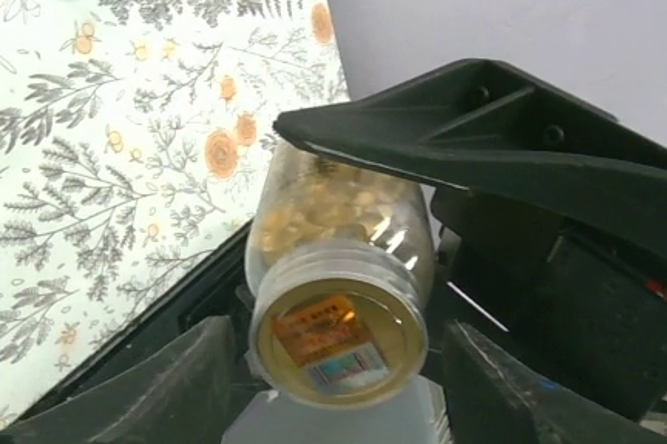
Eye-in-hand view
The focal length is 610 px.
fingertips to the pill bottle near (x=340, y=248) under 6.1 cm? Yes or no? Yes
